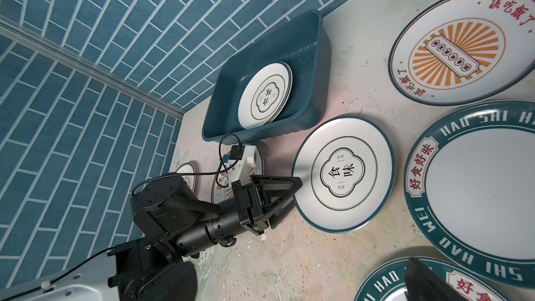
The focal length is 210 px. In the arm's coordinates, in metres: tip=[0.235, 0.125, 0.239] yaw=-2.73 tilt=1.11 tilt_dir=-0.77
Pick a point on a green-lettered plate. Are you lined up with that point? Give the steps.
Green-lettered plate: pixel (499, 193)
Where the gripper would land, going straight down: (411, 271)
Error right in the image ≈ 0.108 m
Error up in the image ≈ 0.070 m
Image right, in the arm's axes = (cos(yaw), sin(yaw)) = (cos(-2.73), sin(-2.73)) = (-0.916, -0.400)
Image up, in the arm's axes = (-sin(yaw), cos(yaw)) = (0.400, -0.916)
Move = error right × image right + error up × image up = 0.108 × (-0.916, -0.400) + 0.070 × (0.400, -0.916) = (-0.071, -0.107) m
Goal = tip + move = (0.235, 0.125) + (-0.071, -0.107) = (0.164, 0.018) m
Distance to move = √((-0.071)² + (-0.107)²) = 0.128 m
Lined up (within 0.02 m)? 0.128 ≥ 0.02, so no
